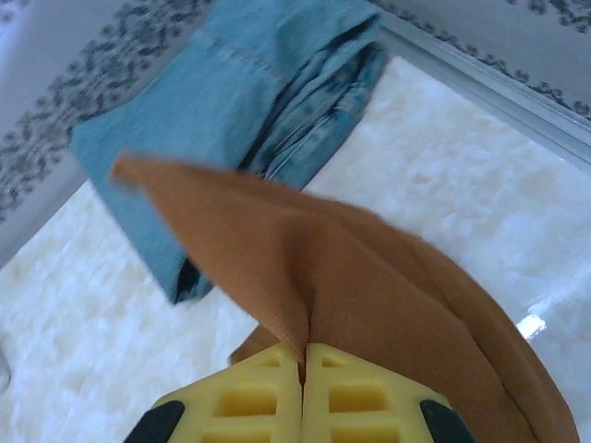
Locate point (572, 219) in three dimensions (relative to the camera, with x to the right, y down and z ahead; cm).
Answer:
(19.8, -0.4, 25.6)

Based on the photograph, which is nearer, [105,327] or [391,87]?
[391,87]

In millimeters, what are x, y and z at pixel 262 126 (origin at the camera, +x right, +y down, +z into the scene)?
(-30, -91, 334)

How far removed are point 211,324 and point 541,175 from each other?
12.29 inches

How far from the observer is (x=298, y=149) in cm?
34.8

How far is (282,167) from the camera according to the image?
0.353 m

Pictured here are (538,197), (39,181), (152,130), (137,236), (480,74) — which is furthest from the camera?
(39,181)

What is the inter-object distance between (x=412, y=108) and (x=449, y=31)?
11.0cm

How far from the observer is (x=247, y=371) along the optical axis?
7.5 cm

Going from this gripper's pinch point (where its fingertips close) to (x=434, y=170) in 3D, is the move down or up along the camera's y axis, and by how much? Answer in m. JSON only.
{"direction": "up", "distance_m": 0.083}

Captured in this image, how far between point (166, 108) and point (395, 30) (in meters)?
0.280

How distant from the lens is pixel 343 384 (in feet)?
0.231

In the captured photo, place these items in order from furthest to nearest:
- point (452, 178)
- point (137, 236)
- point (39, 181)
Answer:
point (39, 181), point (137, 236), point (452, 178)

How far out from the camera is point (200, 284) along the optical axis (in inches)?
13.99

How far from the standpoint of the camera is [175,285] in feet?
1.106

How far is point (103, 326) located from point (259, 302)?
0.391 meters

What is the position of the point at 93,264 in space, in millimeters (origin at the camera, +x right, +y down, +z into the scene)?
(-256, 49, 457)

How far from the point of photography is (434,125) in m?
0.324

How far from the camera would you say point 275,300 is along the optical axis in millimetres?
101

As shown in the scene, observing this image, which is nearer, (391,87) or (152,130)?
(391,87)

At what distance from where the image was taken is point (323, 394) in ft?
0.218

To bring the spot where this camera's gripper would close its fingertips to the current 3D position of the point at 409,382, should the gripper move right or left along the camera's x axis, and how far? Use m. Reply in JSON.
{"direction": "right", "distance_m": 0.021}

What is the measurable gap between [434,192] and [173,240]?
237 millimetres

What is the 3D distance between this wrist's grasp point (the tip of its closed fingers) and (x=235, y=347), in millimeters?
262

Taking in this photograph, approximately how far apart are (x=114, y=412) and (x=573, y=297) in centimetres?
42.1

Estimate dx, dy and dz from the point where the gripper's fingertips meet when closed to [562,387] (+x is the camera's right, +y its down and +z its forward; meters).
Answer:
(0.170, 0.068, 0.136)

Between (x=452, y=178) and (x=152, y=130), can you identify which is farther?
(x=152, y=130)
